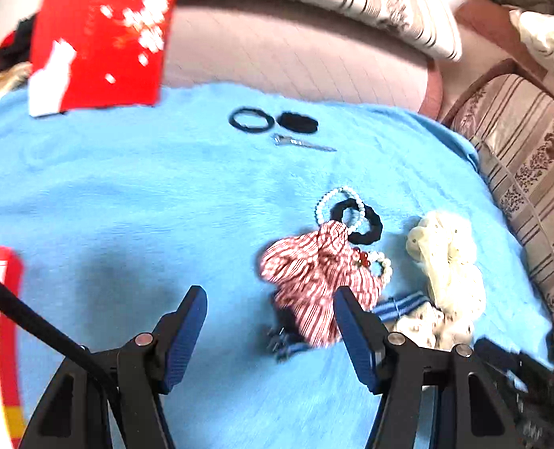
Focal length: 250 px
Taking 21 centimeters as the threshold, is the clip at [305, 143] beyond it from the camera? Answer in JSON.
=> {"value": true}
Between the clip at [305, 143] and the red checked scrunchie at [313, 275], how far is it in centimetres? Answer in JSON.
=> {"value_cm": 18.7}
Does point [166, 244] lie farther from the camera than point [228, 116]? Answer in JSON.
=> {"value": false}
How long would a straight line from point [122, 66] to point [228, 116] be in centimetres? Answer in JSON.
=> {"value_cm": 17.3}
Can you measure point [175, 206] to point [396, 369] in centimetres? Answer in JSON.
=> {"value_cm": 19.1}
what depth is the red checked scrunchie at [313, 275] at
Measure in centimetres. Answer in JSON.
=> {"value_cm": 15.9}
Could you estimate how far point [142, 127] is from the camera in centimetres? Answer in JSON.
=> {"value_cm": 24.6}
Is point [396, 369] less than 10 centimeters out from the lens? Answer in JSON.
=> {"value": true}
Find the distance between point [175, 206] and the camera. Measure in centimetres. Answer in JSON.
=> {"value_cm": 19.3}
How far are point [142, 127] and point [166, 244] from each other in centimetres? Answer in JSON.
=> {"value_cm": 17.0}
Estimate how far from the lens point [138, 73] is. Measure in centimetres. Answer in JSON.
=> {"value_cm": 24.4}
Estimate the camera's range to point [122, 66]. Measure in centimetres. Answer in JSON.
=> {"value_cm": 22.9}
